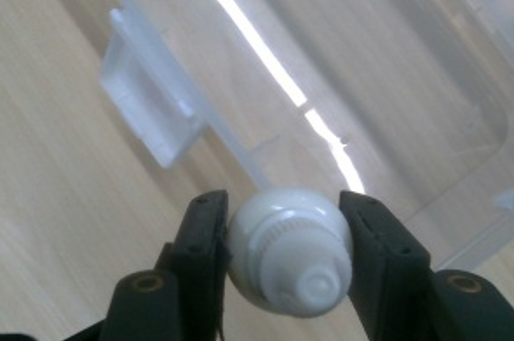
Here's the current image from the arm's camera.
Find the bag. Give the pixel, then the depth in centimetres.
No bag in view
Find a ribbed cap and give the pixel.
[290, 251]
